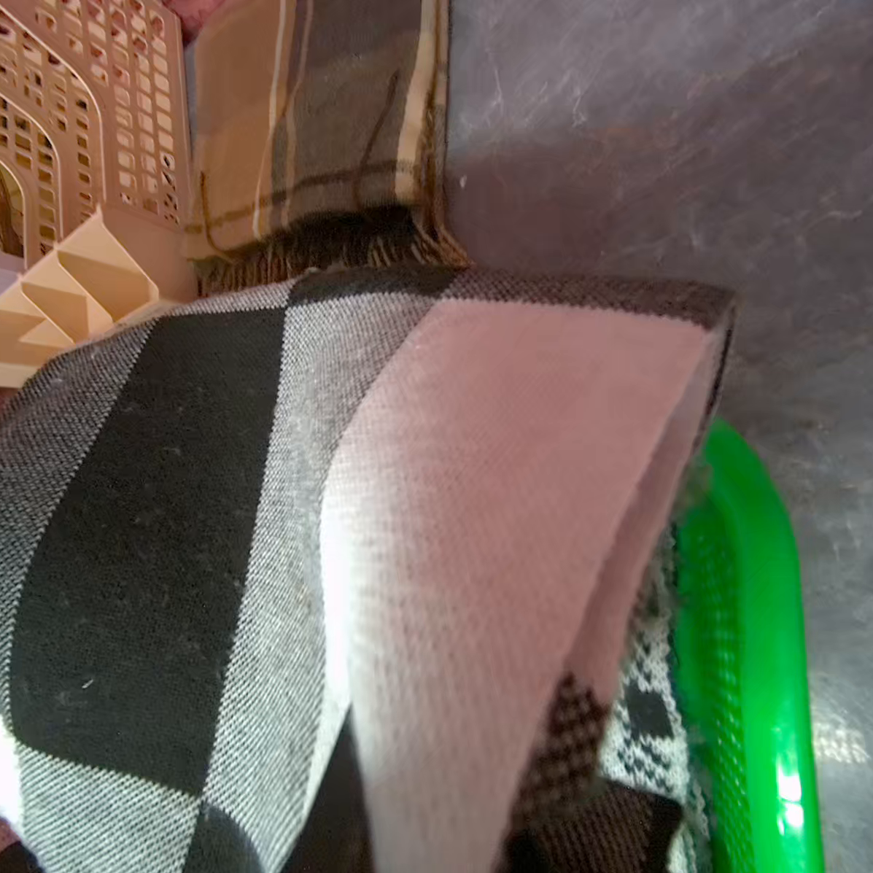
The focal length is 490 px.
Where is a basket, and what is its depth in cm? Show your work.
Location: (738, 630)
Opposite edges: (675, 655), (804, 644)
Size in the image = sqrt((804 - 675)**2 + (655 - 644)**2) = 129 px
Actual size ~ 4.9 cm
Depth = focal length * actual size / size in the image = 490 * 4.9 / 129 = 18.6 cm
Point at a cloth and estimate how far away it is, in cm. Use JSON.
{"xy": [315, 80], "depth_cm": 38.6}
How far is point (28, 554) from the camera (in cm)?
18.2
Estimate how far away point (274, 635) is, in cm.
15.2
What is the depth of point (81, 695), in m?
0.17
